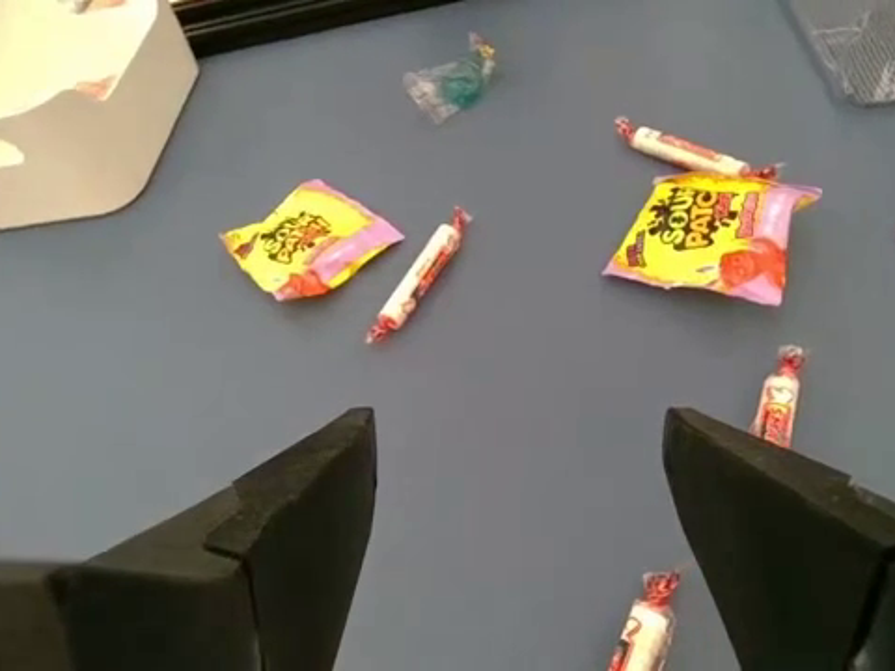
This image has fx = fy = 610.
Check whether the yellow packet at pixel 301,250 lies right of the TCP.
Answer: No
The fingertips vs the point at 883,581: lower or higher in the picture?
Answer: Higher
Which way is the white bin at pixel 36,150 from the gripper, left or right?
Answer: Left
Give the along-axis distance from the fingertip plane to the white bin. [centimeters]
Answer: 26.9 centimetres
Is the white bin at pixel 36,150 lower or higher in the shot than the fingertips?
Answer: Higher
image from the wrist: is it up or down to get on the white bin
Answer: Up
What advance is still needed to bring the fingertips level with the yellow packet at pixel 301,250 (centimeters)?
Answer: 22.1 centimetres
